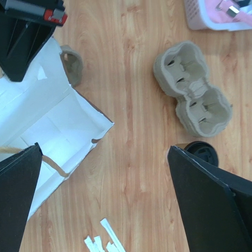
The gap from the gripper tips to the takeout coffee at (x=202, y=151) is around thirty-seven centimetres.
